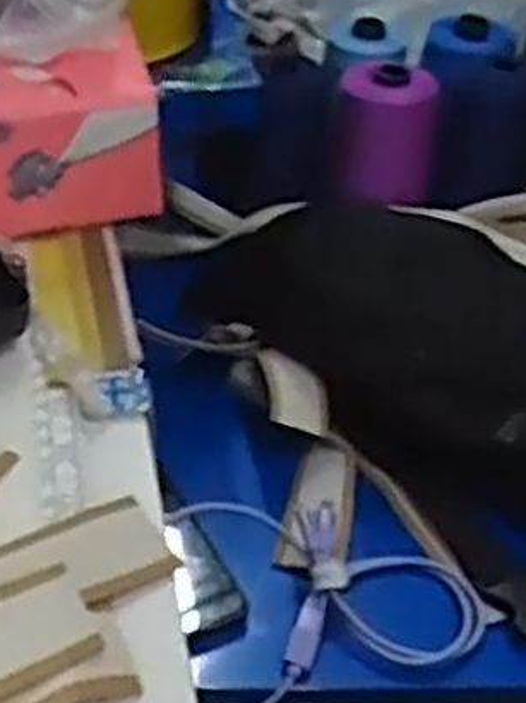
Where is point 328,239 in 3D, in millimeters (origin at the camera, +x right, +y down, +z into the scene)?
(40, -70, 726)

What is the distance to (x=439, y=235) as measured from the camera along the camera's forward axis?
72.4 centimetres

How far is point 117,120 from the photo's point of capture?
499 mm

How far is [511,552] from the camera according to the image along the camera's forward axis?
0.611m

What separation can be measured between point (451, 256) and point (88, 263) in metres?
0.271

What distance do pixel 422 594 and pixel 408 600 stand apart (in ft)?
0.035

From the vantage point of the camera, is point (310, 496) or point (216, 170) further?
point (216, 170)

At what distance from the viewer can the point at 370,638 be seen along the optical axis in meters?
0.562

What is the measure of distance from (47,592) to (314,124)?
1.662 ft

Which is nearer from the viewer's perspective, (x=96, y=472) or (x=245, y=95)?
(x=96, y=472)

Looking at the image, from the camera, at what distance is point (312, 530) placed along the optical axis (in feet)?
1.910

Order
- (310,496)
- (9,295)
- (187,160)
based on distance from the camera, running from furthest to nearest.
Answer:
1. (187,160)
2. (310,496)
3. (9,295)

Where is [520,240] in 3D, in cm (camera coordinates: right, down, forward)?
(16.3, -7.1, 75.8)

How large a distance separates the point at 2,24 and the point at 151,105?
7.4 centimetres

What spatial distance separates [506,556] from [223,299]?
8.99 inches

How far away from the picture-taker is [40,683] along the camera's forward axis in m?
0.352

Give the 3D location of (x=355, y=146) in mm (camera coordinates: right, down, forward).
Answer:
(63, -143, 815)

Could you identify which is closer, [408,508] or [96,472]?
[96,472]

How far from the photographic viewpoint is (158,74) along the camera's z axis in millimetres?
631

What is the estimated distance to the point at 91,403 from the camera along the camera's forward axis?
0.452 m

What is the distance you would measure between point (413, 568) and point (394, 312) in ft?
0.500

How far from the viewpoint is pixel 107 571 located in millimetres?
383

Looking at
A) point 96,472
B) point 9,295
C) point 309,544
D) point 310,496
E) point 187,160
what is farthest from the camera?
point 187,160
